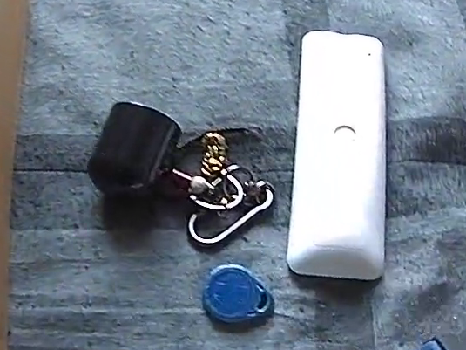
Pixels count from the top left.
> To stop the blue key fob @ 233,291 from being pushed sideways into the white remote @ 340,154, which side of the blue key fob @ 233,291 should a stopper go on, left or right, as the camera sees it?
Right.
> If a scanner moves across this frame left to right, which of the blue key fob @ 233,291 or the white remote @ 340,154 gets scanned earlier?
The blue key fob.
